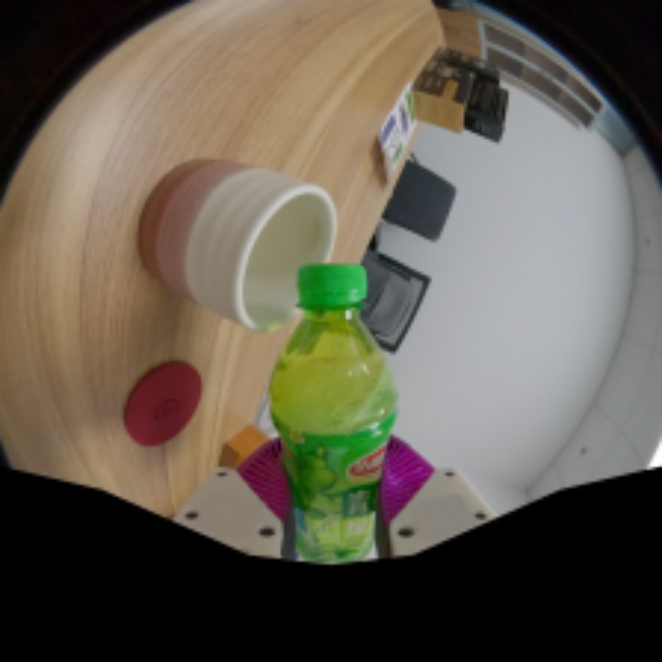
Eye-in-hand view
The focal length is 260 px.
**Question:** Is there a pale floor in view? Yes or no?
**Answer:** yes

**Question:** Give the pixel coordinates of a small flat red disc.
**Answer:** (164, 403)

